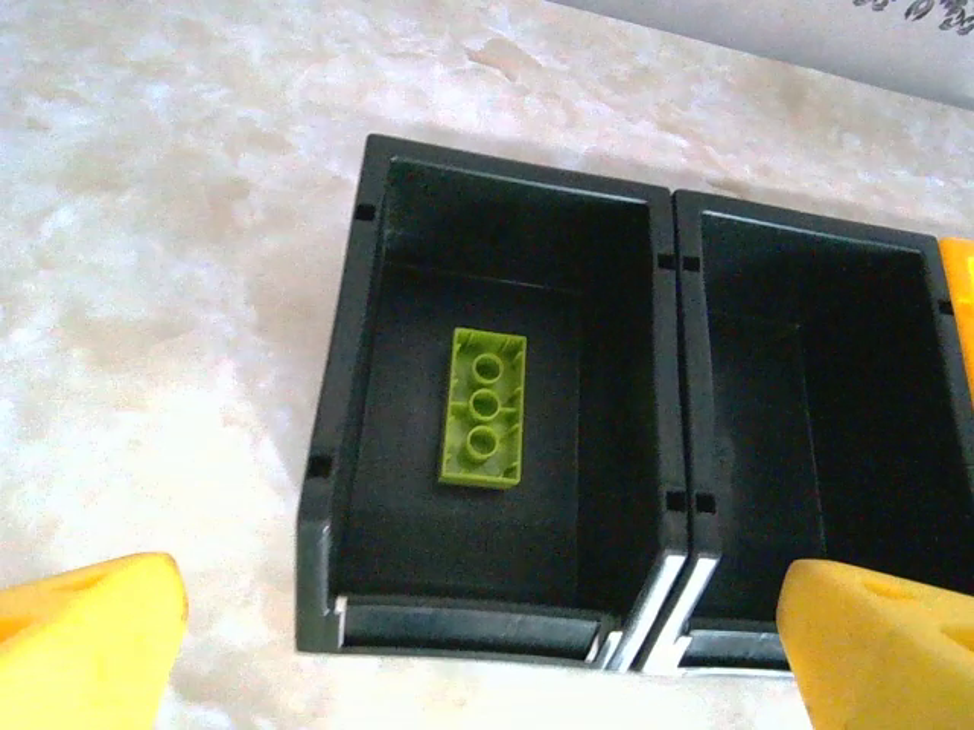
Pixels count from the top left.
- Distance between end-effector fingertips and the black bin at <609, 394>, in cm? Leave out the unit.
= 17.6
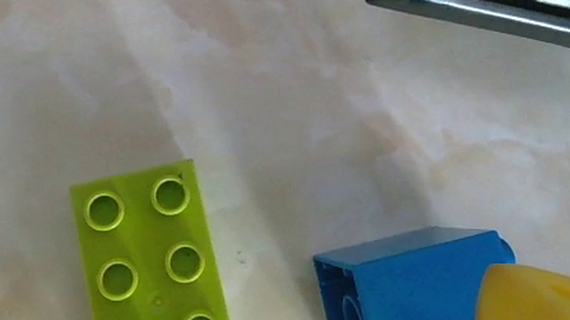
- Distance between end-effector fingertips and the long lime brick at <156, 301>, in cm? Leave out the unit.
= 3.9
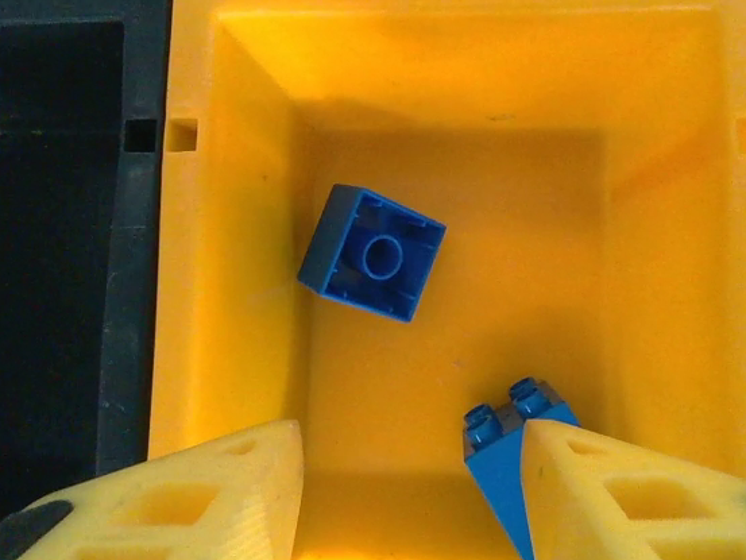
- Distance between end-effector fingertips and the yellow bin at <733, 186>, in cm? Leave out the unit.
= 7.7
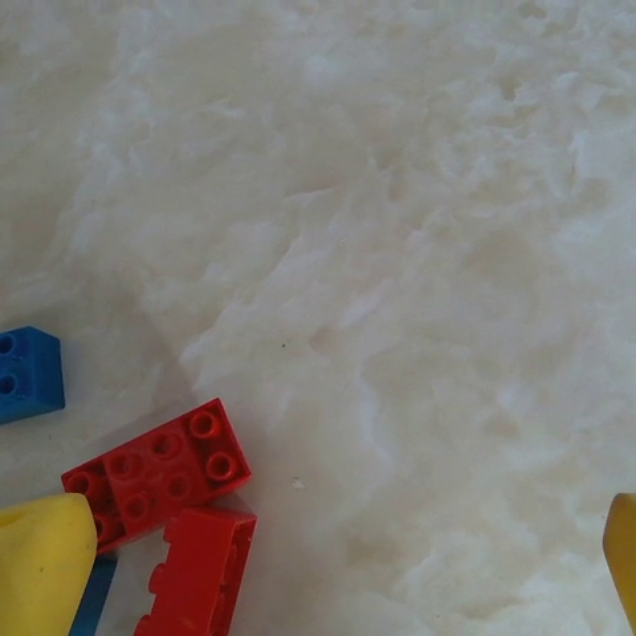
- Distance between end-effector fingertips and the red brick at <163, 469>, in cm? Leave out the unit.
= 11.3
